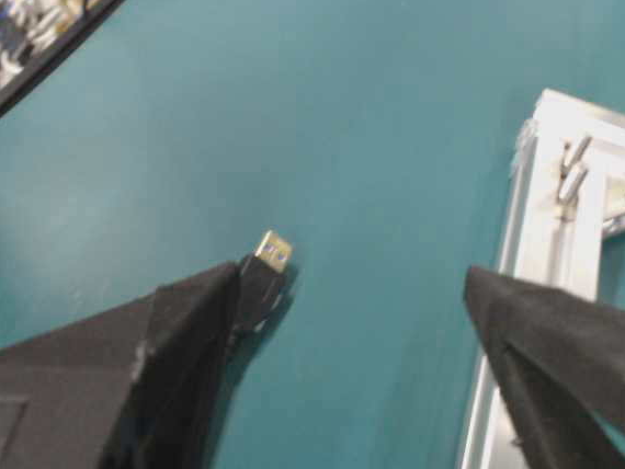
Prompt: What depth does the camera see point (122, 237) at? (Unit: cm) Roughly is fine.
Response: 26 cm

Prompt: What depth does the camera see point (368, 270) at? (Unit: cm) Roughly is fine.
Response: 27 cm

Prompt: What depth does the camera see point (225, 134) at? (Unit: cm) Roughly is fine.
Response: 30 cm

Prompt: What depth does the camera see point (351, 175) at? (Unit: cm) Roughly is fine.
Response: 29 cm

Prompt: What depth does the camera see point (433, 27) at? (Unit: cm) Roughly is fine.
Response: 37 cm

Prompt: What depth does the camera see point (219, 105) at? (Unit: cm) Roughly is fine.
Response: 31 cm

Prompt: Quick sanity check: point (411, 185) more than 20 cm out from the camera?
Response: yes

